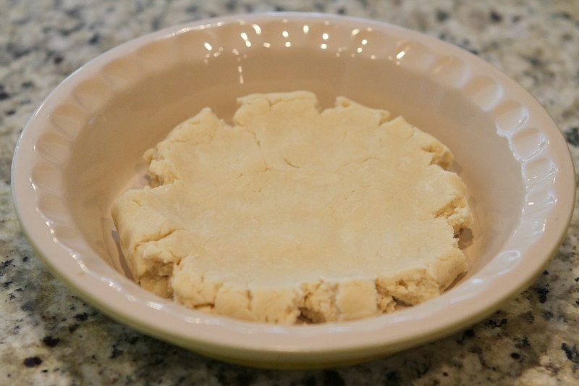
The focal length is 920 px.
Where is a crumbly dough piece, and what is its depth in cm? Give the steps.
Location: (294, 213)
Opposite edges: (112, 213), (468, 210)
Apparent size = sqrt((468 - 112)^2 + (213 - 210)^2) = 356 px
Real size ≈ 16.0 cm
Distance = focal length * real size / apparent size = 920 * 16.0 / 356 = 41.3 cm
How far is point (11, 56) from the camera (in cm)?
55.6
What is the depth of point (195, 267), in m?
0.38
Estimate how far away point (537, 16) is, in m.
0.62
